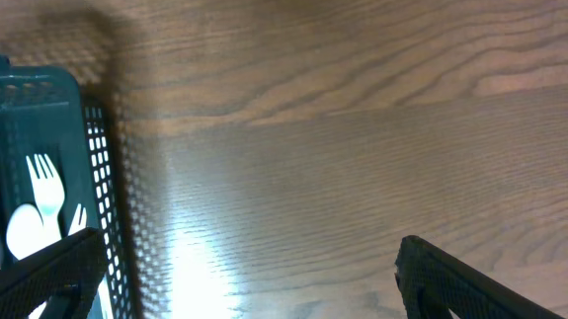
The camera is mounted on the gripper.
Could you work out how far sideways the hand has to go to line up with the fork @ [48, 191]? 0.179 m to the left.
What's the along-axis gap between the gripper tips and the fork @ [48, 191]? 0.165 m.
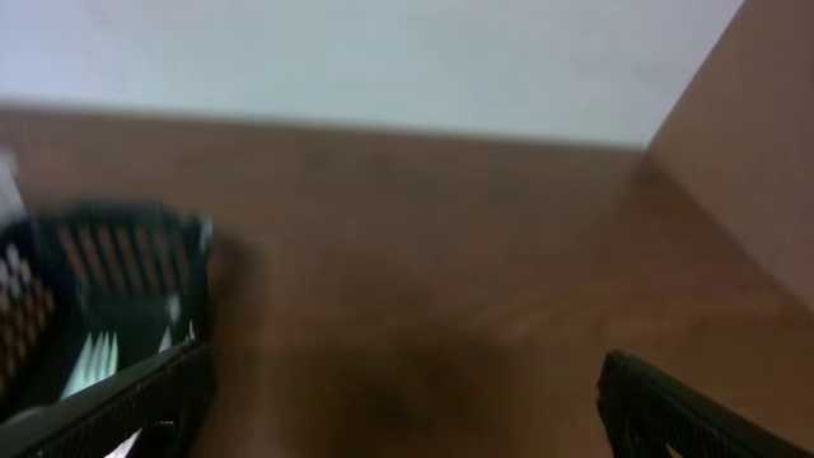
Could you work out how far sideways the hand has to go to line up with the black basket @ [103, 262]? 0.222 m to the left.
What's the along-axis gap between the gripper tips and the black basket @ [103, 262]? 0.189 m.
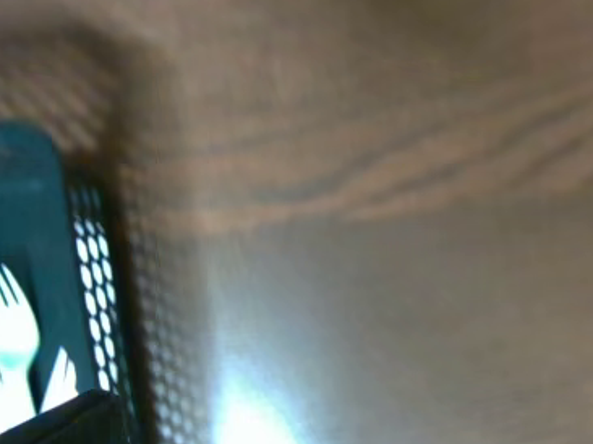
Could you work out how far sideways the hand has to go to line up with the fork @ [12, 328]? 0.186 m to the left.
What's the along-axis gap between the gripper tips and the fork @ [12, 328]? 0.162 m.
